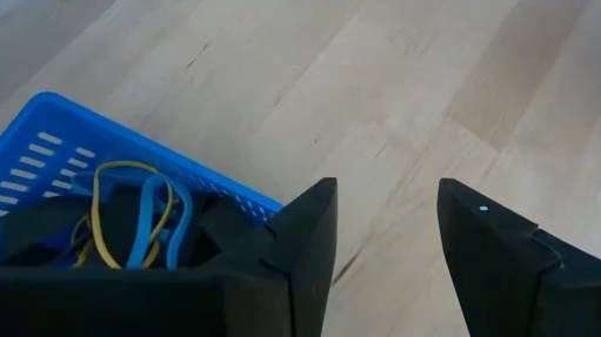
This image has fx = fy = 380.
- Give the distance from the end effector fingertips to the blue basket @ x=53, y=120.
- I'd put it at 0.187 metres.
